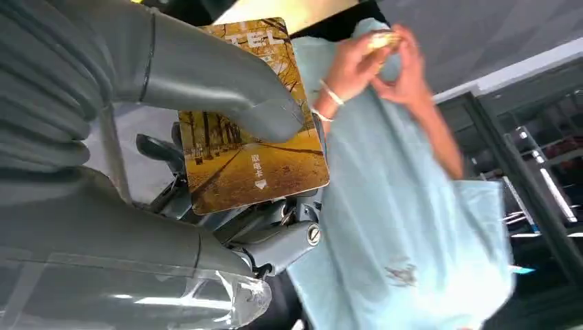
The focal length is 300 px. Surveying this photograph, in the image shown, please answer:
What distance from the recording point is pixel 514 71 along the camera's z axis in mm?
3527

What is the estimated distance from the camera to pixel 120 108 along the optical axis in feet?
6.101

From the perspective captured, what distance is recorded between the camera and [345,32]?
67.4cm

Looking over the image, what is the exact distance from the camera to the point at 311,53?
0.596 m
